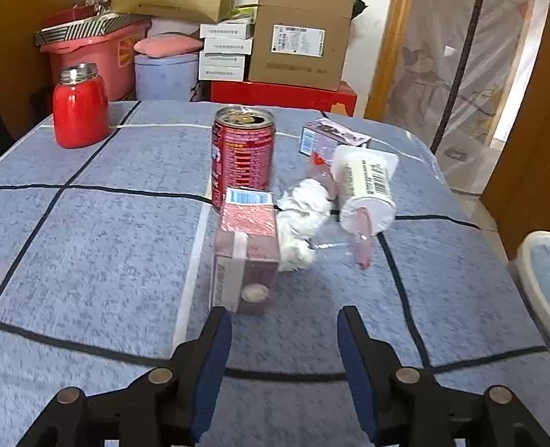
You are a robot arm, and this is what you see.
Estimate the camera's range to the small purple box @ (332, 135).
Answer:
About 35.1 centimeters.
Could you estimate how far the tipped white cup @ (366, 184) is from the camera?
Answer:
About 25.4 centimeters.
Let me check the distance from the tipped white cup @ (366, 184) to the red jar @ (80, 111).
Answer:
About 34.4 centimeters.
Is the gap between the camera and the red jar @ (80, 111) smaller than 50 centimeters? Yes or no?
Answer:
Yes.
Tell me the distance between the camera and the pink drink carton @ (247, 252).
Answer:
About 17.2 centimeters.
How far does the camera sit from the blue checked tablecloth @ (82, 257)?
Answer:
About 21.5 centimeters.
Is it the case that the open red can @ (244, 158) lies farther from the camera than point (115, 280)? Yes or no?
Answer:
Yes.
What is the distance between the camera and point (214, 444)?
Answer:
About 12.9 centimeters.
